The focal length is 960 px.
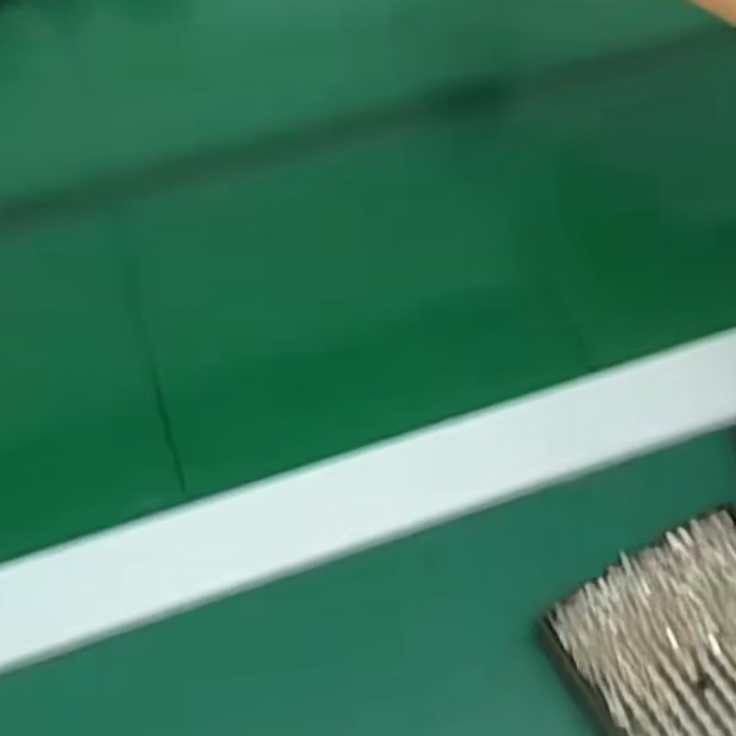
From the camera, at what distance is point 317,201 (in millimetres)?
597

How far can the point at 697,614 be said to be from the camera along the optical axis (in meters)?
0.33

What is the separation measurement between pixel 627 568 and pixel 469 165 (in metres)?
0.34

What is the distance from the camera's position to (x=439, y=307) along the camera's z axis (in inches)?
24.03

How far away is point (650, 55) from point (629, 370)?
236mm

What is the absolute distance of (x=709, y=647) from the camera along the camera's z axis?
1.073 feet

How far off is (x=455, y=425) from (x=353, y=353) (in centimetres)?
17.4

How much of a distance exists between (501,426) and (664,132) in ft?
0.81

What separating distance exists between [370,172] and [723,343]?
26.4cm

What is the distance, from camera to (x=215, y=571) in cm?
44.0

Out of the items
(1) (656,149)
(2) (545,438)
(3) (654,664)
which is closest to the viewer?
(3) (654,664)

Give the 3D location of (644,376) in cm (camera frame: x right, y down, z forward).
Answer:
(12.6, 0.4, 42.4)

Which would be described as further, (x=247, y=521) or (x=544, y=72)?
(x=544, y=72)

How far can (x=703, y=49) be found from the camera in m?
0.54

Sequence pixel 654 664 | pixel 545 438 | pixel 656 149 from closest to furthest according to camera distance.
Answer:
pixel 654 664, pixel 545 438, pixel 656 149

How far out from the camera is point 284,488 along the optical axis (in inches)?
17.48

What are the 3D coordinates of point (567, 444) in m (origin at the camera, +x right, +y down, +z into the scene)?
(0.089, 0.034, 0.417)

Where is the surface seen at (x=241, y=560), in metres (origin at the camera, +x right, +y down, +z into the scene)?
(-0.054, 0.086, 0.441)

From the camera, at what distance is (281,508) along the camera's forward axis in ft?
1.45

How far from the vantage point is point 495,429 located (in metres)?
0.43

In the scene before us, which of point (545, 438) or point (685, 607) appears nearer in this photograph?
point (685, 607)

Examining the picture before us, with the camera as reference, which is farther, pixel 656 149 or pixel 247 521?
pixel 656 149

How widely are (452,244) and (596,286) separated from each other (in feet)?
0.31
